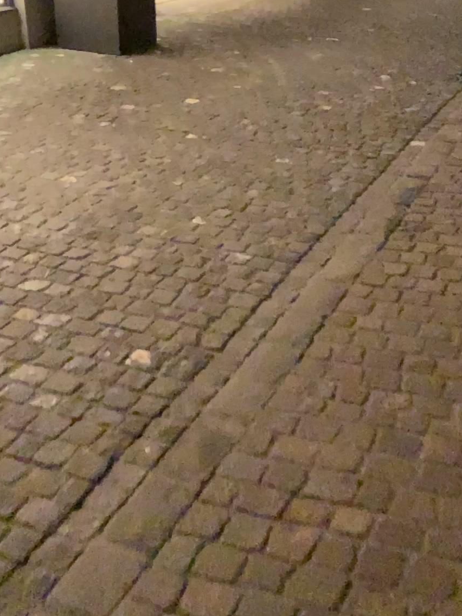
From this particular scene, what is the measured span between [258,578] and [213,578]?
9 centimetres

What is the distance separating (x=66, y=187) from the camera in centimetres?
400

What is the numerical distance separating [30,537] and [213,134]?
126 inches

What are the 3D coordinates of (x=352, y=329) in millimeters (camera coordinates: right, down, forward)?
(389, 70, 2796)

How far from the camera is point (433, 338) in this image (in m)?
2.72

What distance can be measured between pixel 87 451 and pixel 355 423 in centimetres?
70

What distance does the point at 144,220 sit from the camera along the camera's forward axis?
3.66 metres

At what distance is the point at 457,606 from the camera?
5.65 ft

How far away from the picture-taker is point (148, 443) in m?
2.27

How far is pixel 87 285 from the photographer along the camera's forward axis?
10.2ft

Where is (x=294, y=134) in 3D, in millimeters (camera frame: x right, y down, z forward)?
(360, -975, 4837)

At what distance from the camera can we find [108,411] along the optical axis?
2.41 meters

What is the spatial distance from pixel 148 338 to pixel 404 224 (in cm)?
138

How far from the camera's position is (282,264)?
10.7 ft

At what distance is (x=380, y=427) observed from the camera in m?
2.30

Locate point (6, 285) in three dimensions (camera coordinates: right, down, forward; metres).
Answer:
(-0.79, -0.08, 3.09)
